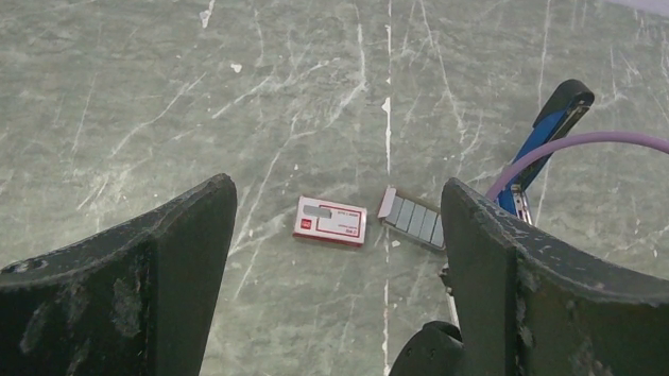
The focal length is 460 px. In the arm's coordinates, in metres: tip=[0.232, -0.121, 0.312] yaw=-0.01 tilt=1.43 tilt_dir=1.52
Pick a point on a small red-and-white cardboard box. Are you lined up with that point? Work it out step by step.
Small red-and-white cardboard box: pixel (329, 220)
Going straight down, the gripper lands at: (250, 320)
Error right in the picture: about 0.063 m
Error up in the picture: about 0.093 m
Picture right, in the arm's axes = (cos(yaw), sin(yaw)) = (cos(-0.01), sin(-0.01)) = (1.000, -0.010)
Picture up, in the arm's axes = (-sin(yaw), cos(yaw)) = (0.010, 1.000)
Move = error right * picture right + error up * picture up = 0.063 * (1.000, -0.010) + 0.093 * (0.010, 1.000) = (0.064, 0.092) m
Goal = tip + move = (0.232, -0.121) + (0.064, 0.092) = (0.296, -0.029) m
Length of the move = sqrt(0.064^2 + 0.092^2) = 0.112 m
Lined up (within 0.02 m)? 0.112 >= 0.02, so no
